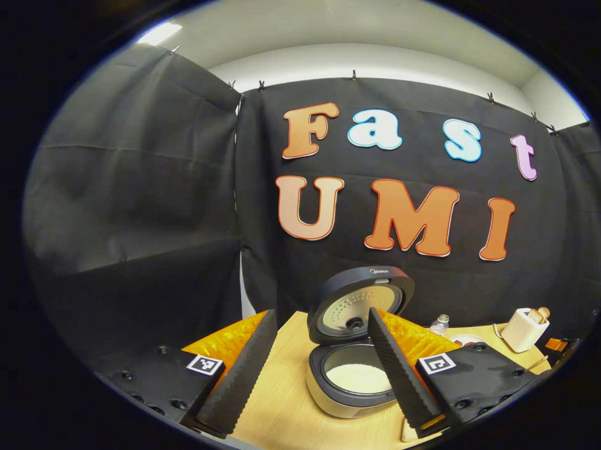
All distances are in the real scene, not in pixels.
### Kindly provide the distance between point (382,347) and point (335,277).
It comes to 244 mm.

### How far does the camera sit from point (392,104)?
674 mm, roughly.

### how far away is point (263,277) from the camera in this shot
Estimated at 1080 mm.

